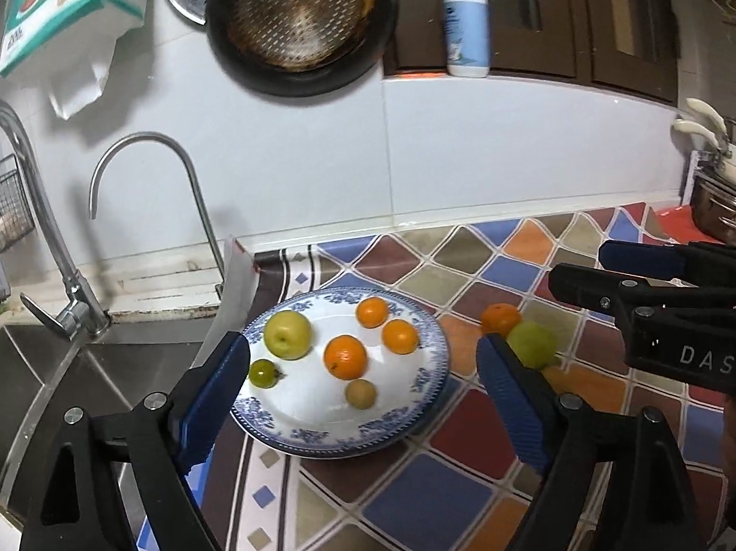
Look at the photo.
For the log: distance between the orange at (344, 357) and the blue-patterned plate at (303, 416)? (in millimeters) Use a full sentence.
The orange at (344, 357) and the blue-patterned plate at (303, 416) are 64 mm apart.

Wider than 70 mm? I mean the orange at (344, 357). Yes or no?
no

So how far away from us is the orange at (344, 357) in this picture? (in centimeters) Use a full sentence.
The orange at (344, 357) has a depth from the camera of 26.6 cm.

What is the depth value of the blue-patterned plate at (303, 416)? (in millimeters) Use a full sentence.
The depth of the blue-patterned plate at (303, 416) is 245 mm.

